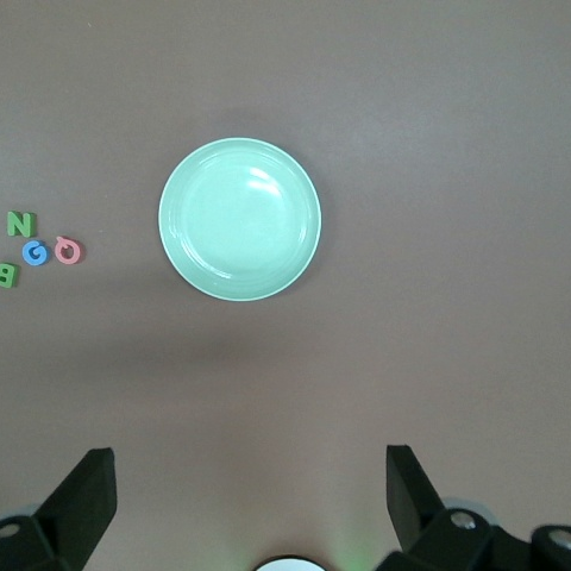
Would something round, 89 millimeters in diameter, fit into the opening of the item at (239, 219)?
yes
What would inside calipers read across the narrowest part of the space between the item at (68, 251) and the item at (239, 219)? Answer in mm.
111
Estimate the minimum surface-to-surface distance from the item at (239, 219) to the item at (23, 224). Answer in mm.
168
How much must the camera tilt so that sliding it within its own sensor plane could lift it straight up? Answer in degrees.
79
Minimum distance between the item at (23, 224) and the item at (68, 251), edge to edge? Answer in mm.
29
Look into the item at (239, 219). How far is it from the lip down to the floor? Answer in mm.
21
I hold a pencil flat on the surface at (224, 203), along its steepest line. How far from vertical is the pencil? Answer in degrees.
89
